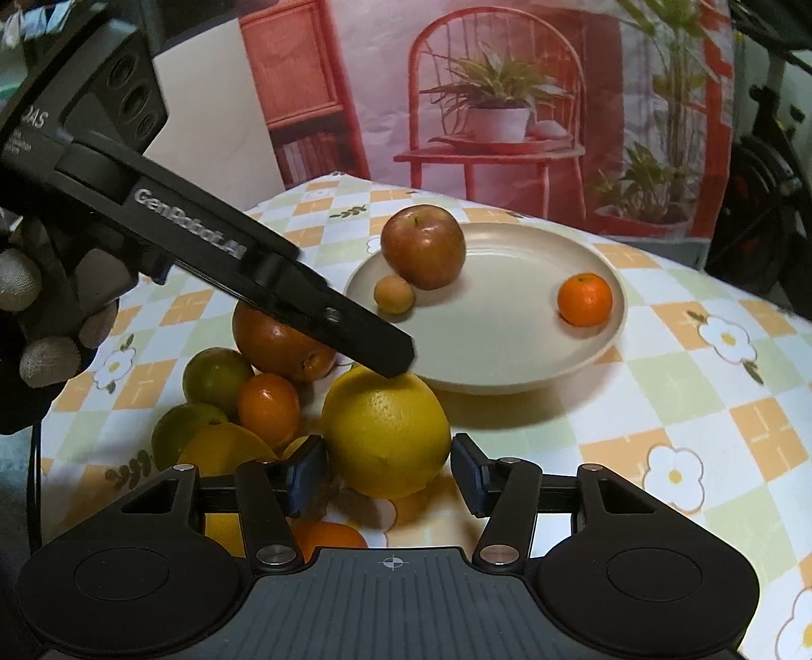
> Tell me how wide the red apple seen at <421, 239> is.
60mm.
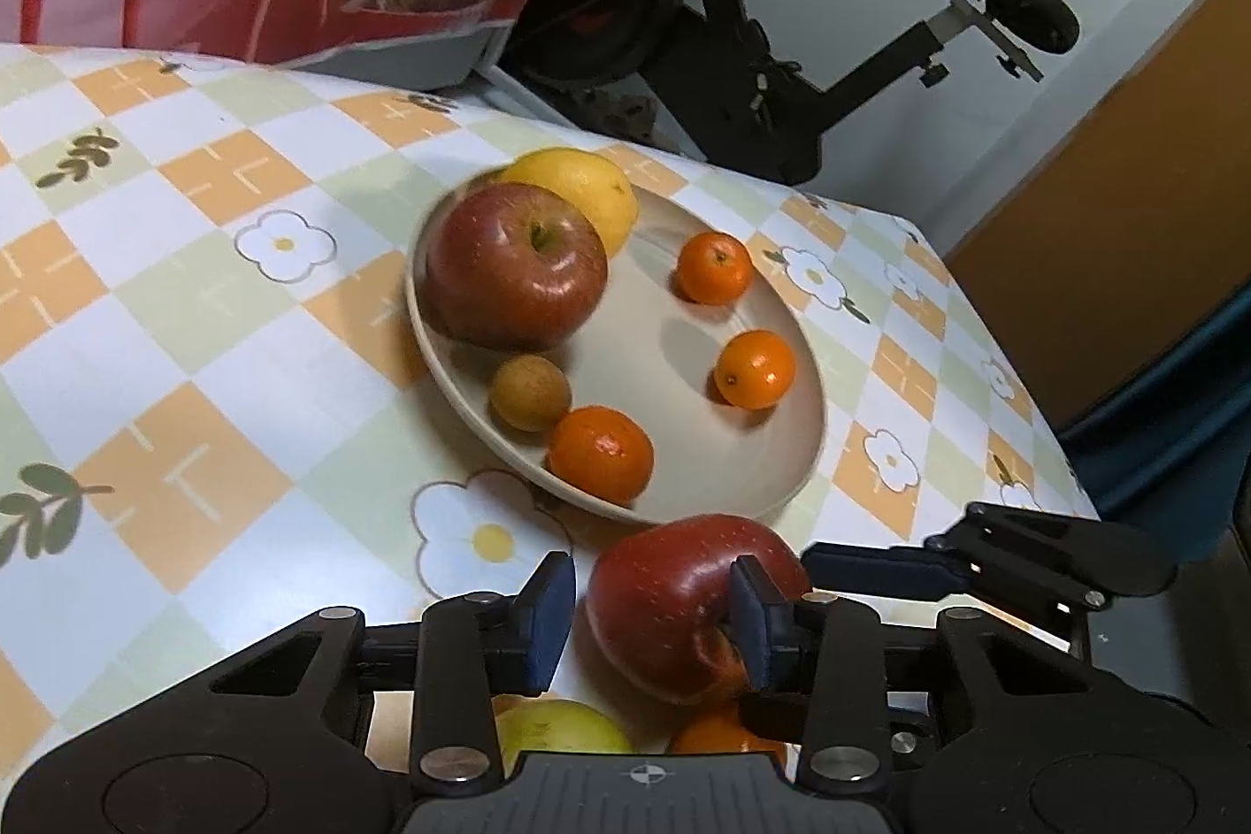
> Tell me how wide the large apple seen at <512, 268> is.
67mm.
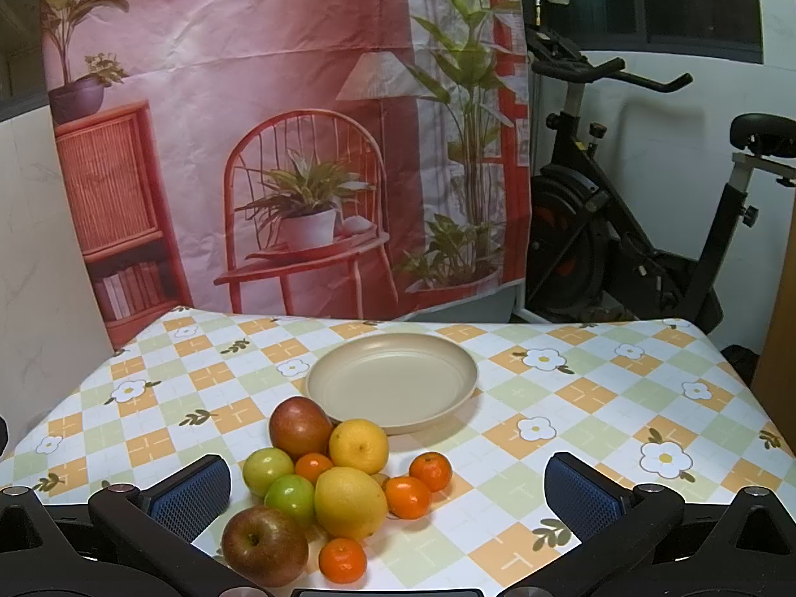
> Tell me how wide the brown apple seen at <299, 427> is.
58mm.
